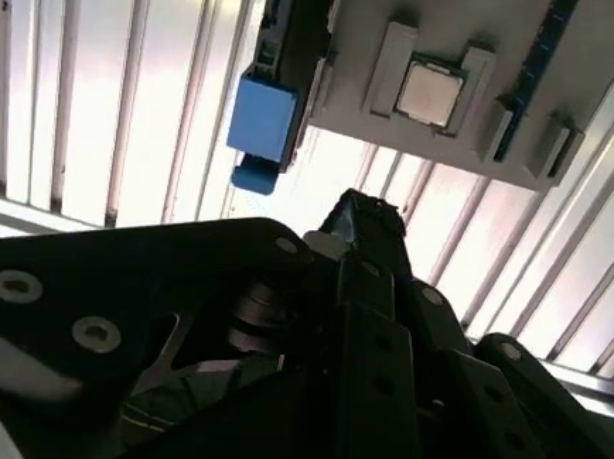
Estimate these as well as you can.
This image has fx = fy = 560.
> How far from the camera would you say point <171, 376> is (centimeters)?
That's 9.7 centimeters.
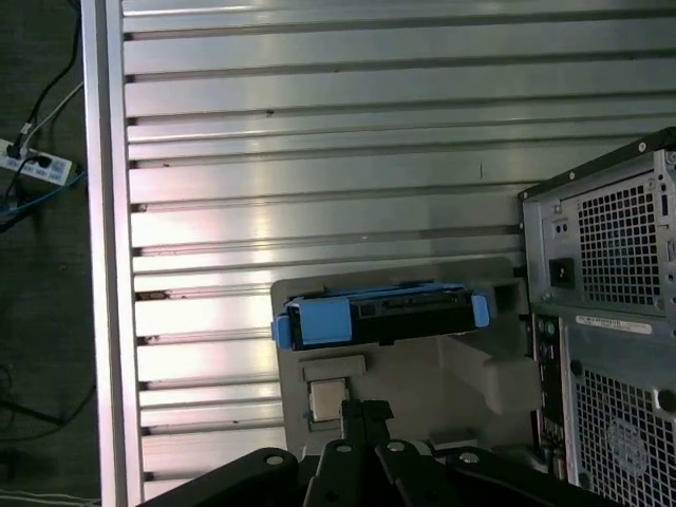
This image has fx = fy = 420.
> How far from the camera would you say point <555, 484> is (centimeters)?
That's 9.5 centimeters.
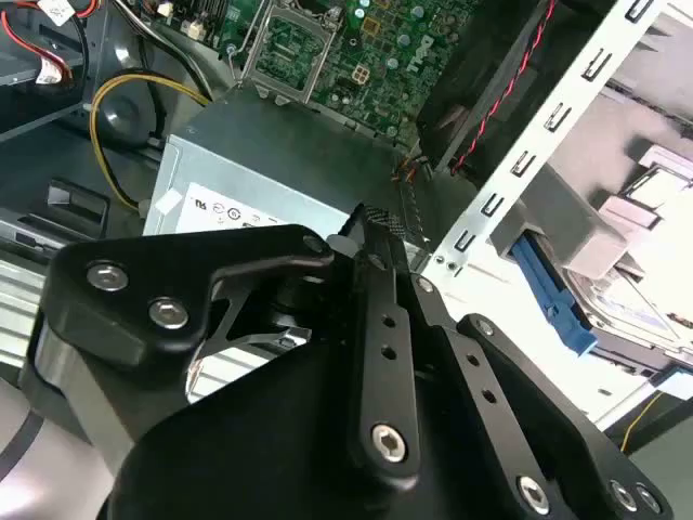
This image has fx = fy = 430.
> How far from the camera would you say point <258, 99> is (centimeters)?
That's 29.2 centimeters.
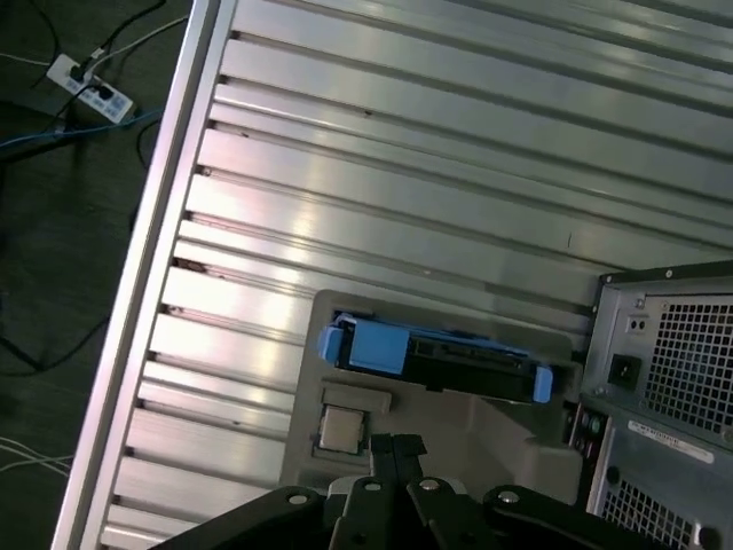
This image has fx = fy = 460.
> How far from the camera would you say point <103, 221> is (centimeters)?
That's 120.2 centimeters.
